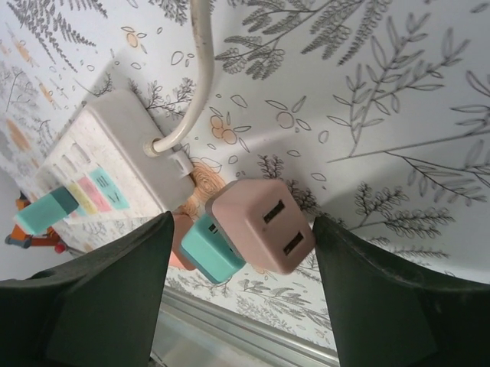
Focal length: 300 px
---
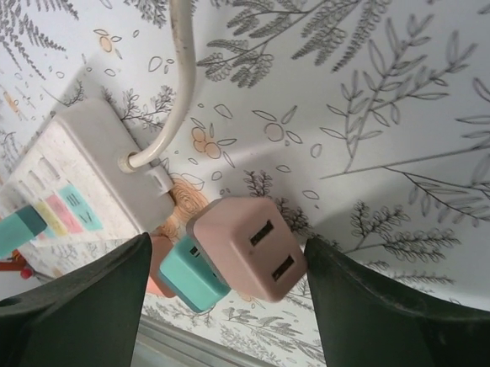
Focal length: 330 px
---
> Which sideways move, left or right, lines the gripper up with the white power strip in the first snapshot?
Left
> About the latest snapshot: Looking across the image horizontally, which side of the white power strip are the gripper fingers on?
Right
